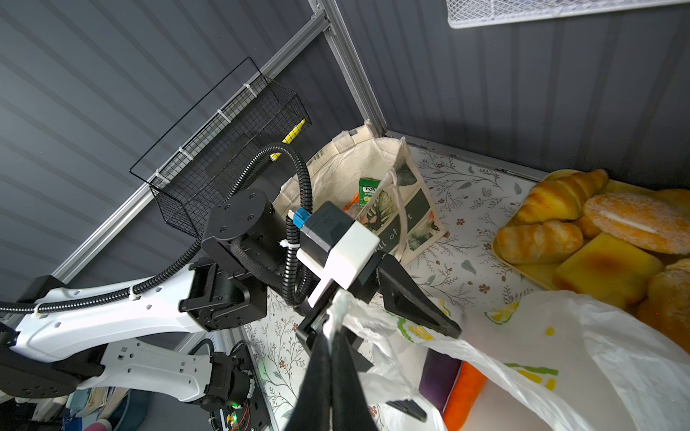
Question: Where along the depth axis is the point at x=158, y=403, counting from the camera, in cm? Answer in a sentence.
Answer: From the lens, the point at x=158, y=403 is about 69.1 cm away.

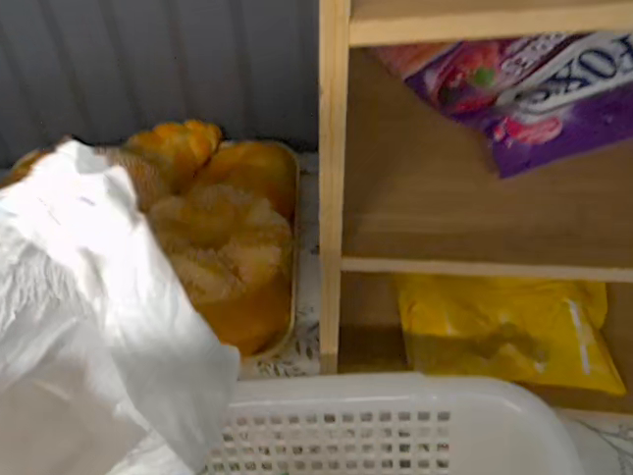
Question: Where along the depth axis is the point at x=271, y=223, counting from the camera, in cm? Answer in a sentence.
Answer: From the lens, the point at x=271, y=223 is about 51.7 cm away.

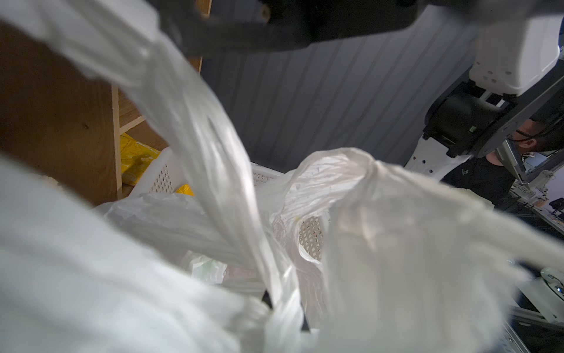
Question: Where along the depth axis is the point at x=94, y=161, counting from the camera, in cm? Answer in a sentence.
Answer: From the lens, the point at x=94, y=161 is about 29.7 cm away.

